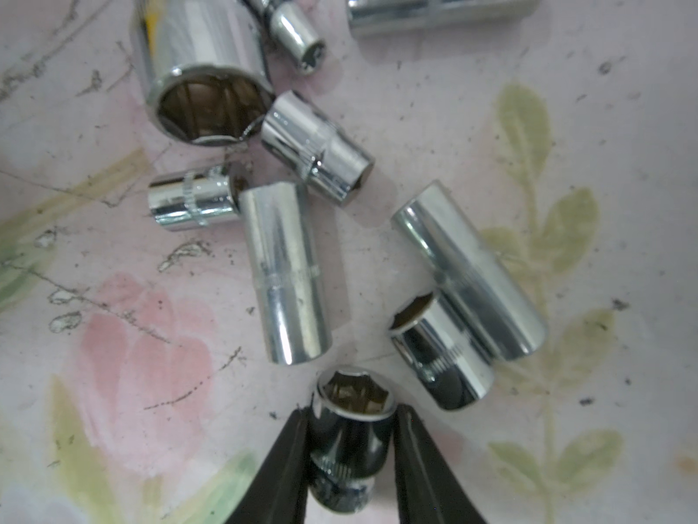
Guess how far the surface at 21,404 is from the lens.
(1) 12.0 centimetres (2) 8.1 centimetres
(1) 12.0 centimetres
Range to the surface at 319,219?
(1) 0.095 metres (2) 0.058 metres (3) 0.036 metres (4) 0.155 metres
(1) 0.095 metres
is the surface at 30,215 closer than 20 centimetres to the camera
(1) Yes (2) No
(1) Yes
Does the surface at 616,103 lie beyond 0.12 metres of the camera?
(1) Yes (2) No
(2) No
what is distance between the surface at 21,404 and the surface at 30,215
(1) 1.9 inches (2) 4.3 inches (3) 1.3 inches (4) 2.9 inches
(4) 2.9 inches
